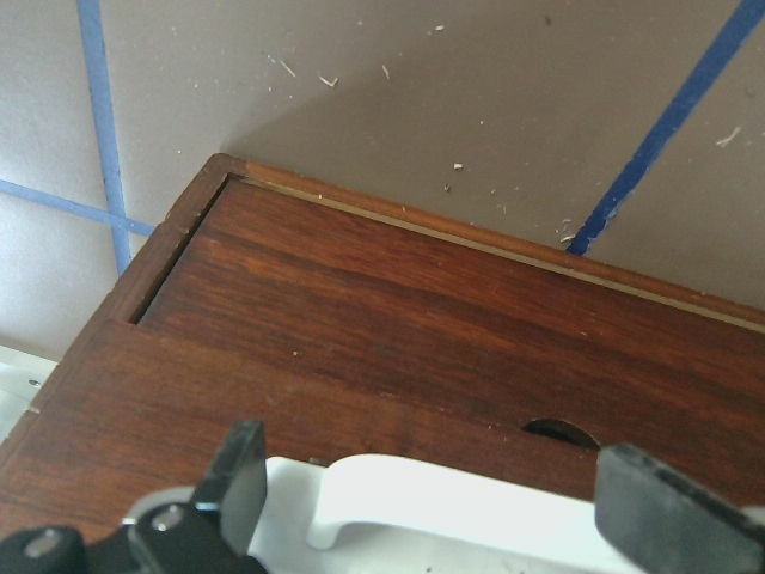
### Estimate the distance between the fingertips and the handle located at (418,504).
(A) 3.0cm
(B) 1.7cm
(A) 3.0cm

